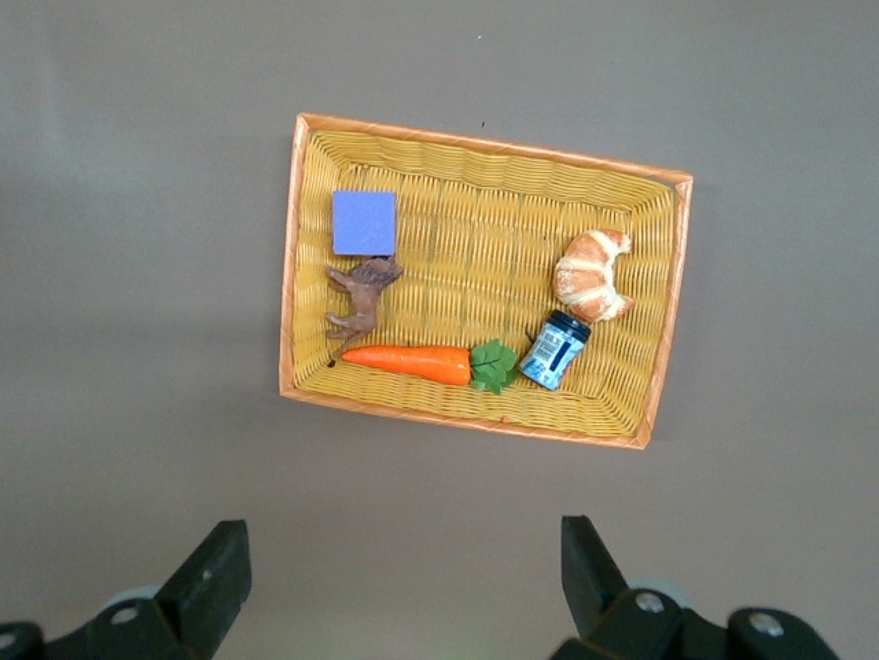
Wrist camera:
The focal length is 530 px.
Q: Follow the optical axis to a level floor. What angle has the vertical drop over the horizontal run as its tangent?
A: 82 degrees
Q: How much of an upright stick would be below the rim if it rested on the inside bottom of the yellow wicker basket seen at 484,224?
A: 67 millimeters
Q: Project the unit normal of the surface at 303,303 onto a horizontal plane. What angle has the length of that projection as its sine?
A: 67 degrees
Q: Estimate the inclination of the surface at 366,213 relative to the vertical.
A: 87 degrees
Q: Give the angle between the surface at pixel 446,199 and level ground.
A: 3 degrees
